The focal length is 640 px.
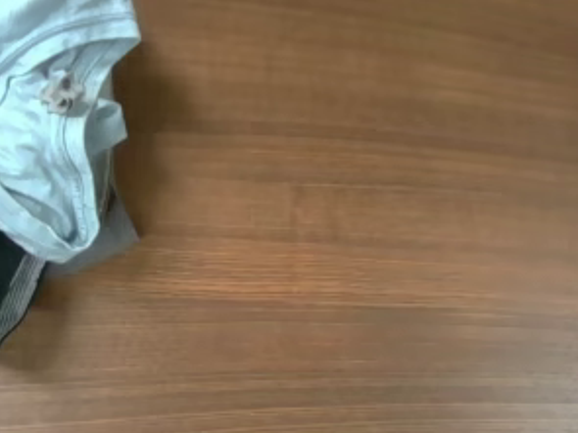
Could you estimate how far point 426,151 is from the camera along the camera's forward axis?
1.925 feet

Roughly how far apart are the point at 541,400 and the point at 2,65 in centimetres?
48.2

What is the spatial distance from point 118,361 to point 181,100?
8.71 inches

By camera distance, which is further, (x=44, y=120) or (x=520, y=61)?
(x=520, y=61)

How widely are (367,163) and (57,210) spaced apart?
27.7 centimetres

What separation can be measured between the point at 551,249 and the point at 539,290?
44 mm

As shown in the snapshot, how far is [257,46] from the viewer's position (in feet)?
1.910

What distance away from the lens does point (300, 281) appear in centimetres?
51.8

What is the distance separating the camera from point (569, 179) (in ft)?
2.020

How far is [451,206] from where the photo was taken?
574mm

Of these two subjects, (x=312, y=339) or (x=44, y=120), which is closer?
(x=44, y=120)

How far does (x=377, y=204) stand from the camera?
557 mm

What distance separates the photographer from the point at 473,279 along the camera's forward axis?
55.5 centimetres

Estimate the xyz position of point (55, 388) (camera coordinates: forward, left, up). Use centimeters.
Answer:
(45.1, 16.3, -12.1)

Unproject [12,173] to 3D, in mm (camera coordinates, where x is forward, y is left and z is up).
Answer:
(377, 161, 25)

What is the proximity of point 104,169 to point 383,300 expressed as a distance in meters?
0.244

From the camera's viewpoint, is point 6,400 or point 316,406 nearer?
point 6,400

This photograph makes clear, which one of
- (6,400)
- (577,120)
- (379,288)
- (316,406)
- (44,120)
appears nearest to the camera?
(44,120)

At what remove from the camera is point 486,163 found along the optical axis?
1.964 feet

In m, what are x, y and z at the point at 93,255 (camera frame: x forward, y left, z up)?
(0.477, 0.144, -0.029)

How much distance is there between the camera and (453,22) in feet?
2.121

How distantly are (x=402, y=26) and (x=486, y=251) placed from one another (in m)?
0.238

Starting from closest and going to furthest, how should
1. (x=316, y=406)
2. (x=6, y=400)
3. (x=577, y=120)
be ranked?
(x=6, y=400)
(x=316, y=406)
(x=577, y=120)
